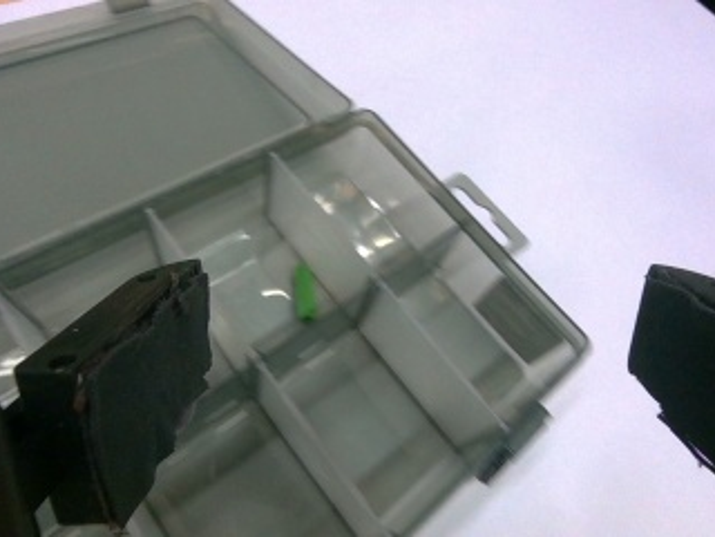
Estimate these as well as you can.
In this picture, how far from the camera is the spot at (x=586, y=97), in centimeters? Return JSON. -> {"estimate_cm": 30.3}
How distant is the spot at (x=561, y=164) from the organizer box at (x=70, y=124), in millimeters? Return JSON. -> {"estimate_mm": 246}
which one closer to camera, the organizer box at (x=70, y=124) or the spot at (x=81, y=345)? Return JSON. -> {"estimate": "spot at (x=81, y=345)"}
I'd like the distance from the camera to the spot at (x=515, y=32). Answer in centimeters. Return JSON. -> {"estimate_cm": 32.0}
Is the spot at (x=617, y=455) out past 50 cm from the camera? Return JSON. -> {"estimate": false}
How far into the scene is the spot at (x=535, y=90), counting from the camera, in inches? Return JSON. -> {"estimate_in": 11.6}
